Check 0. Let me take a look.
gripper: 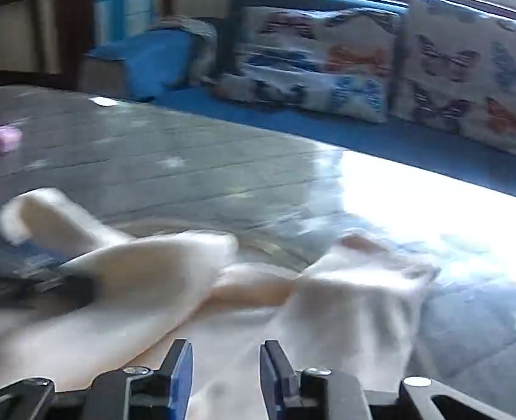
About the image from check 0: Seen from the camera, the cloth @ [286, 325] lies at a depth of 10.9 inches.
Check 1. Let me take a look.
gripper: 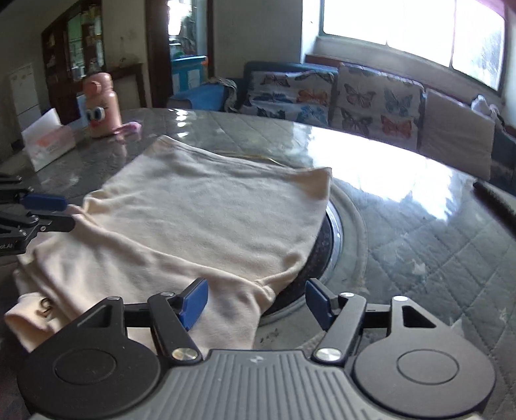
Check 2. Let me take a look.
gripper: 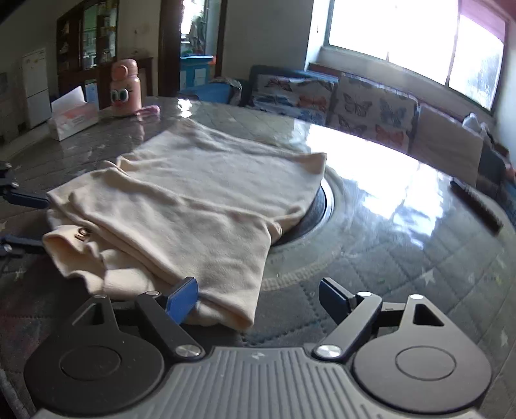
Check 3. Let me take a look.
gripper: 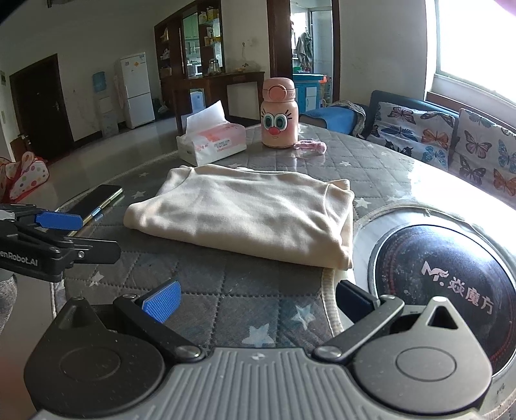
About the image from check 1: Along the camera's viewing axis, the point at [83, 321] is 2.4 inches out.
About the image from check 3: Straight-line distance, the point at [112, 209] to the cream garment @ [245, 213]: 9.3 inches.
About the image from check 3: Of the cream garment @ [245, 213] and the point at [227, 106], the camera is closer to the cream garment @ [245, 213].
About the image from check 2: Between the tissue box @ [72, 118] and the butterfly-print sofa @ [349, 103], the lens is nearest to the tissue box.
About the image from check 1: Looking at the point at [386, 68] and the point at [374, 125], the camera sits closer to the point at [374, 125].
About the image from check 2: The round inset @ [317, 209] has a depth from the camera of 11.0 inches.
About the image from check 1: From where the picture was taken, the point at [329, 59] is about 67.6 inches away.
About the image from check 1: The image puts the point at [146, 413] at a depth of 1.2 inches.
